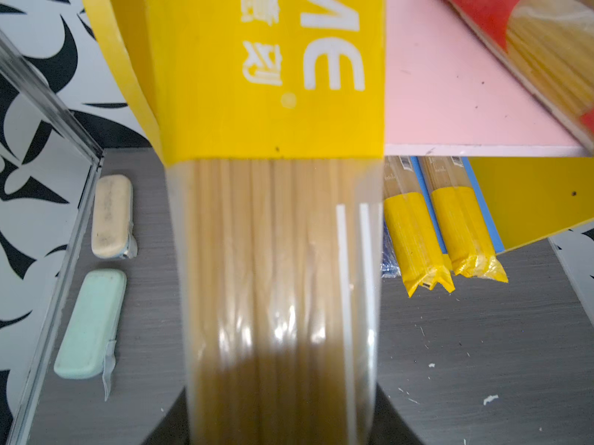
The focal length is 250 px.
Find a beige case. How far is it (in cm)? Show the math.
Location: (111, 215)
Edges: (109, 175), (114, 258)
Size in the image = sqrt((114 - 109)**2 + (258 - 175)**2) = 83 px
True size ~ 18.0 cm
Depth = focal length * true size / size in the image = 250 * 18.0 / 83 = 54.2 cm
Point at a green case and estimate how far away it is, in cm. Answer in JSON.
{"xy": [90, 323], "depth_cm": 44.7}
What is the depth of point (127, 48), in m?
0.12
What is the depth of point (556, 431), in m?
0.45
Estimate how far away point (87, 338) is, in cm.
43.7
